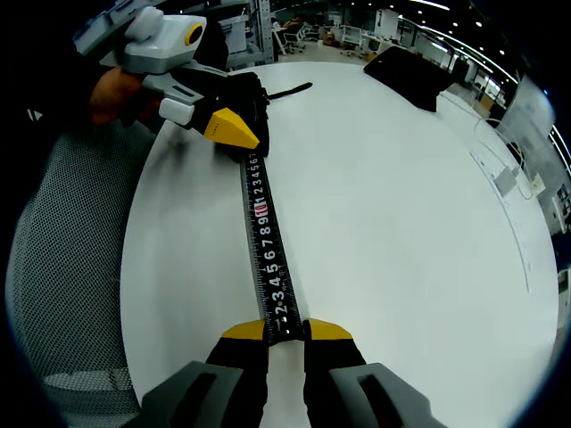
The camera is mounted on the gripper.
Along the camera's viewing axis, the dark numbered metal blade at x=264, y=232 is 13.3 centimeters out.
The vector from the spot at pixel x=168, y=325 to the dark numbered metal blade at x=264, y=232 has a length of 11.9 centimeters.
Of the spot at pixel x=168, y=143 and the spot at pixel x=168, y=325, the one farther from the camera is the spot at pixel x=168, y=143.
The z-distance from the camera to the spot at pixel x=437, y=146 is 20.2 centimeters.
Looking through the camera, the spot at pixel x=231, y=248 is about 15.1 centimeters away.
